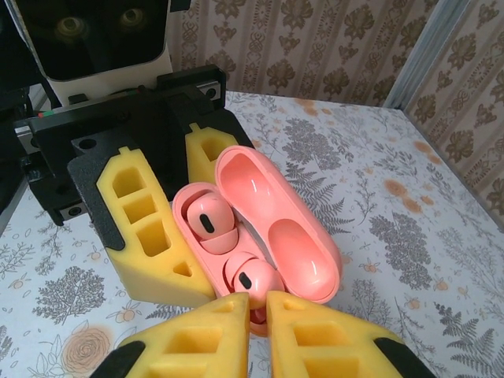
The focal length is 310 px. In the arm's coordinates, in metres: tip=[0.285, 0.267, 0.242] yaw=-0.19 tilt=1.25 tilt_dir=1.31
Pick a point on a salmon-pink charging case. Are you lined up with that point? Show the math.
Salmon-pink charging case: at (305, 255)
Spot straight below the gripper: (258, 305)
Offset right in the image ≈ 0.014 m
Offset up in the image ≈ 0.014 m
Image right, in the arm's axes = (cos(yaw), sin(yaw)) = (cos(-0.19), sin(-0.19)) = (0.982, -0.189)
Image up, in the arm's axes = (-sin(yaw), cos(yaw)) = (0.189, 0.982)
Move = offset right × image right + offset up × image up = 0.014 × (0.982, -0.189) + 0.014 × (0.189, 0.982) = (0.016, 0.011) m
Target = tip + move = (0.285, 0.267) + (0.016, 0.011) = (0.301, 0.278) m
Length of the move = √(0.016² + 0.011²) = 0.019 m
Lined up (within 0.02 m)? 0.019 < 0.02, so yes
